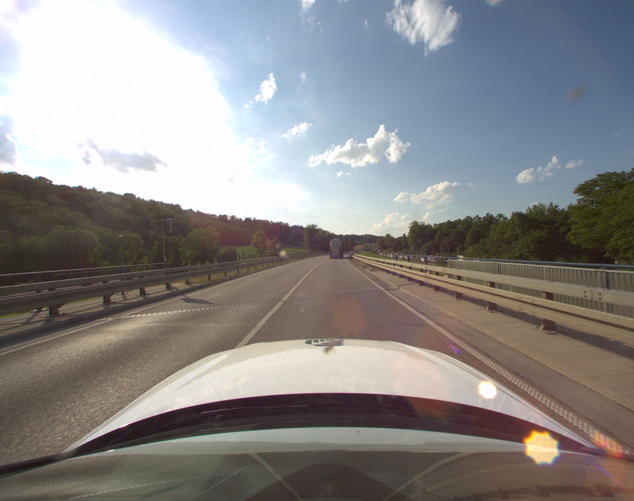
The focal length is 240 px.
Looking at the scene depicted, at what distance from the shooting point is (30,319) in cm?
549

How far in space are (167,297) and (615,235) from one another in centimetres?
5045

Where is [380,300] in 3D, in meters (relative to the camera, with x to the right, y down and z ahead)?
(1.89, 1.60, 7.56)

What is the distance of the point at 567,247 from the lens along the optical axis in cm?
5075

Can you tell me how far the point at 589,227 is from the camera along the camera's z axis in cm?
3538

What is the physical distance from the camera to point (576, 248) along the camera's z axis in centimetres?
4923

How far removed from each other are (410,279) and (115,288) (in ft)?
35.1

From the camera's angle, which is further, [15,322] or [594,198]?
[594,198]

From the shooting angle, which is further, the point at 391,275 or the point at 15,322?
the point at 391,275

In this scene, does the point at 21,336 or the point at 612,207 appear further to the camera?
the point at 612,207

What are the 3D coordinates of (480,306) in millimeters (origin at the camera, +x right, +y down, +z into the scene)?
(3840, 1360, 5740)

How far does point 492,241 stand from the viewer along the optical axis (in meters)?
72.1

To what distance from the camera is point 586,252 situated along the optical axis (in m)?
47.5

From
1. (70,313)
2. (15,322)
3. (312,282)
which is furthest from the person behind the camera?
(312,282)

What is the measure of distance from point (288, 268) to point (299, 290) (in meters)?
12.2

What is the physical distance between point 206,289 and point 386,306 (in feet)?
25.6

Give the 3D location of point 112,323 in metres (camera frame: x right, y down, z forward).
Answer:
(-4.77, 1.66, 5.42)

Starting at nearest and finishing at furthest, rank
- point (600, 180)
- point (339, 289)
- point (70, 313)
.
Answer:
1. point (70, 313)
2. point (339, 289)
3. point (600, 180)

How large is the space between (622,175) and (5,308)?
62.6 m

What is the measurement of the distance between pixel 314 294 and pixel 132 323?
200 inches

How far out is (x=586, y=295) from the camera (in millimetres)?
3297

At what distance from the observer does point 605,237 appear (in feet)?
127

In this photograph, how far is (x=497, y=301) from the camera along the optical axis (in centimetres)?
471
